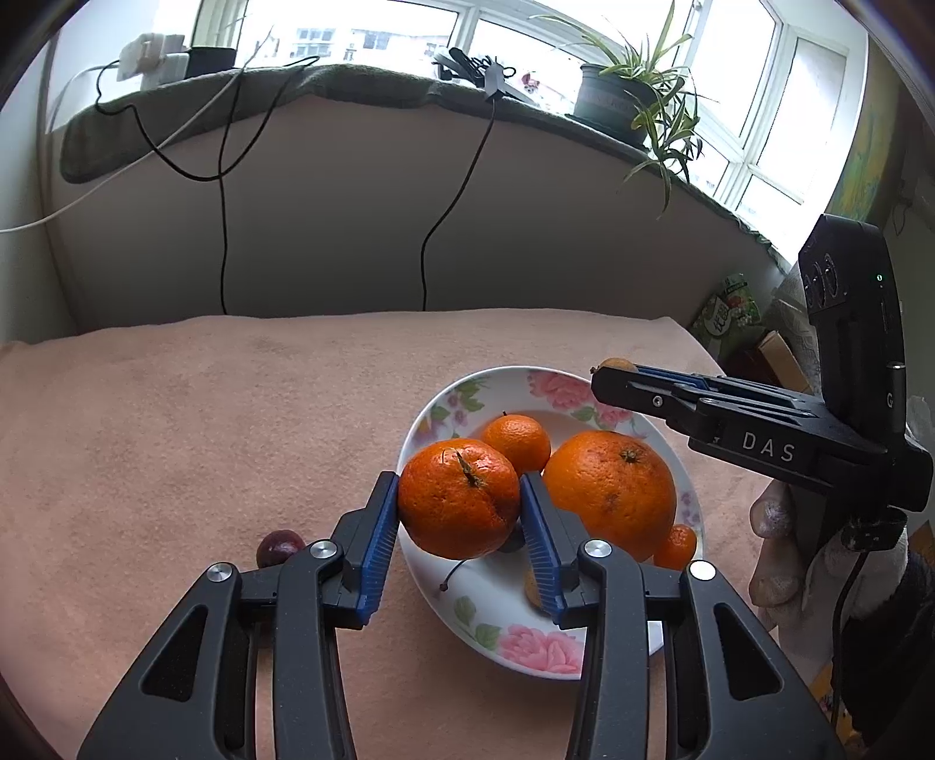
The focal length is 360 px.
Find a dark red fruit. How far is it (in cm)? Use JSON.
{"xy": [279, 547], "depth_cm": 12.7}
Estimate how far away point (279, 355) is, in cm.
22.1
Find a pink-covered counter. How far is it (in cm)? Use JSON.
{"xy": [176, 439], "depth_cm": 15.7}
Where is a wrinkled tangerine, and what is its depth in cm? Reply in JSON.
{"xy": [459, 497], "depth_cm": 10.1}
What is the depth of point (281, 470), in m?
0.17
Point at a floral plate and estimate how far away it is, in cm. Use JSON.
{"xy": [509, 638], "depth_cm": 11.8}
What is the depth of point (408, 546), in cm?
13.1
